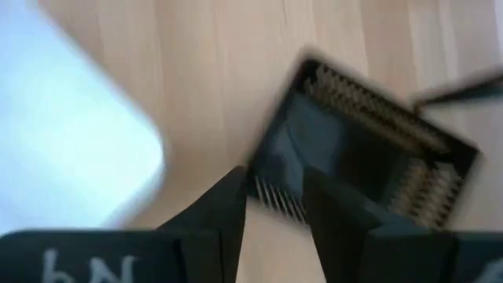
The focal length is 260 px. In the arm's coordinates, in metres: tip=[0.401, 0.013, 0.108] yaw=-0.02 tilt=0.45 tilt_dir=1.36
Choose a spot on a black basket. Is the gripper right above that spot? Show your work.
Black basket: at (341, 130)
Where the gripper would land: (251, 174)
Gap right in the image ≈ 0.085 m
Gap up in the image ≈ 0.040 m
Image right, in the arm's axes = (cos(yaw), sin(yaw)) = (cos(-0.02), sin(-0.02)) = (1.000, -0.020)
Image up, in the arm's axes = (-sin(yaw), cos(yaw)) = (0.020, 1.000)
Move = gap right × image right + gap up × image up = 0.085 × (1.000, -0.020) + 0.040 × (0.020, 1.000) = (0.086, 0.038) m
Target = tip + move = (0.401, 0.013) + (0.086, 0.038) = (0.487, 0.051) m
Distance to move = √(0.086² + 0.038²) = 0.094 m
Lined up (within 0.02 m)? 0.094 ≥ 0.02, so no
